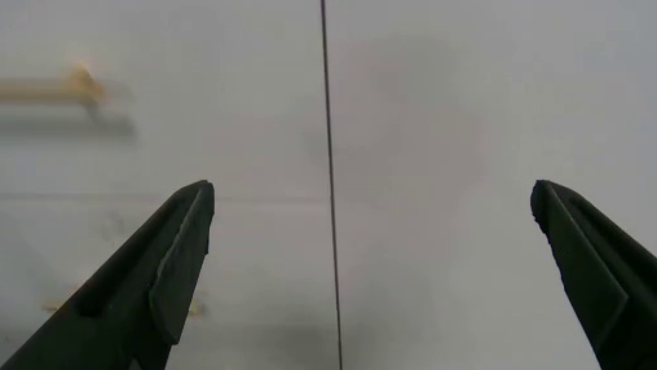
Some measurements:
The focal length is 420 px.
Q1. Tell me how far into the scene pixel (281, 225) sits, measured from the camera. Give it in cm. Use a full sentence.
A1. In camera coordinates, pixel (281, 225) has a depth of 37.8 centimeters.

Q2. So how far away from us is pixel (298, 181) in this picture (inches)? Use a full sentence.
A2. In camera coordinates, pixel (298, 181) has a depth of 13.4 inches.

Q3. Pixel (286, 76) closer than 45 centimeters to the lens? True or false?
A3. True.

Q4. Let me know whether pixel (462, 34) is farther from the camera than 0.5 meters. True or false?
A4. False.

